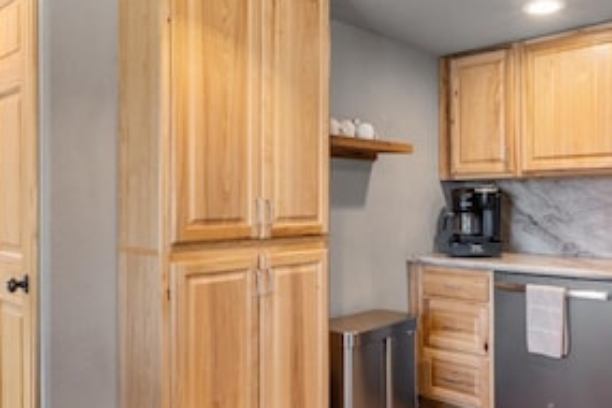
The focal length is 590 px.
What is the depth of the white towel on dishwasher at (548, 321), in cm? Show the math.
Opposite edges: (546, 285), (546, 357)
Actual span ≈ 35.9 cm
Span in pixels = 357 − 285 = 72 px
Distance = focal length × actual span ÷ span in pixels = 590 × 35.9 ÷ 72 = 294.2 cm
